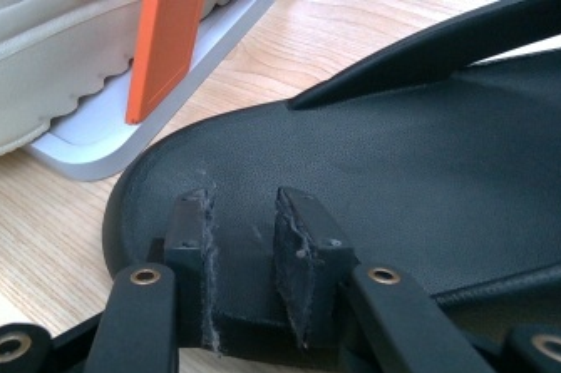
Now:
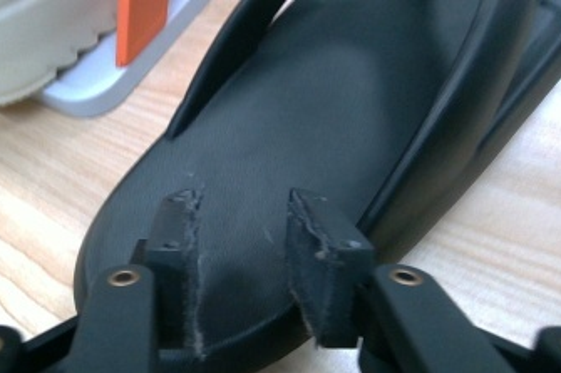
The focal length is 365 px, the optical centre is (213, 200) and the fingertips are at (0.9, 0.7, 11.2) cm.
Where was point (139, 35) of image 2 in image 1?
[157, 88]
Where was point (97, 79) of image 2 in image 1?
[100, 135]
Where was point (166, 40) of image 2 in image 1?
[186, 92]
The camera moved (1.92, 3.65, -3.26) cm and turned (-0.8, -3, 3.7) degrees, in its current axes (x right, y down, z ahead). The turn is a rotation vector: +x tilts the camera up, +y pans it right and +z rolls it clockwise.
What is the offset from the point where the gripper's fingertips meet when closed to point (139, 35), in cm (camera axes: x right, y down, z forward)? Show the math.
Match in image 1: (157, 88)
Lens distortion: small
Without the rotation = (157, 88) rotated by (0.8, 3, -3.7) degrees = (169, 86)
Disparity in y = 86 - 35 = 51 px
Pixels from centre = 86 - 200 = -114 px
Depth = (focal length * move down - pixels from centre * move ahead) / disparity = (365 * 3.65 - (-114) * (-3.26)) / 51 = (1332.25 - 371.64) / 51 = 960.61 / 51 = 18.8 cm
Right of the camera = (x - centre x) * depth / focal length = (139 - 213) * 18.8 / 365 = -3.8 cm
Down from the camera = (y - centre y) * depth / focal length = (35 - 200) * 18.8 / 365 = -8.5 cm
From the fingertips = (right, down, depth) - fingertips = (-3.8, -8.5, 18.8) - (0.9, 0.7, 11.2) = (-4.7, -9.2, 7.6) cm
Between the fingers? no
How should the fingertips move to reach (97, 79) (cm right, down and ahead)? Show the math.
Match in image 1: (100, 135)
Lens distortion: small
Without the rotation = (100, 135) rotated by (0.8, 3, -3.7) degrees = (116, 137)
Disparity in y = 137 - 79 = 58 px
Pixels from centre = 137 - 200 = -63 px
Depth = (focal length * move down - pixels from centre * move ahead) / disparity = (365 * 3.65 - (-63) * (-3.26)) / 58 = (1332.25 - 205.38) / 58 = 1126.87 / 58 = 19.4 cm
Right of the camera = (x - centre x) * depth / focal length = (97 - 213) * 19.4 / 365 = -6.2 cm
Down from the camera = (y - centre y) * depth / focal length = (79 - 200) * 19.4 / 365 = -6.4 cm
From the fingertips = (right, down, depth) - fingertips = (-6.2, -6.4, 19.4) - (0.9, 0.7, 11.2) = (-7.1, -7.1, 8.2) cm
Between the fingers? no
